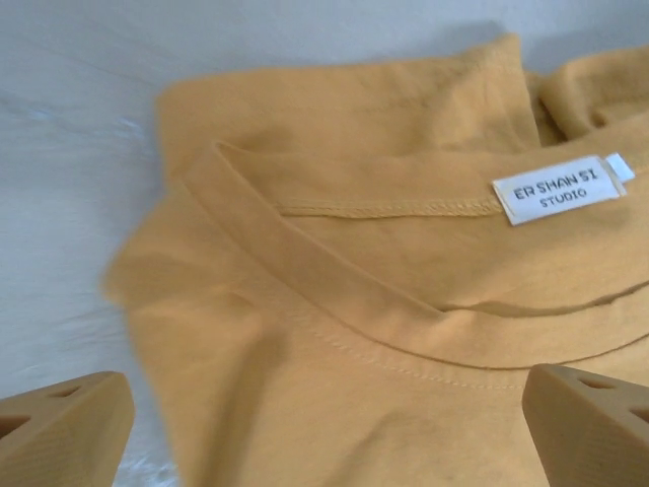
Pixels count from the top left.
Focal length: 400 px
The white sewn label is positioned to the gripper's right.
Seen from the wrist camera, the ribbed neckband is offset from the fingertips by 1 cm right.
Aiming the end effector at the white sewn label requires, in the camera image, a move up.
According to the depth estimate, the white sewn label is 13 cm from the camera.
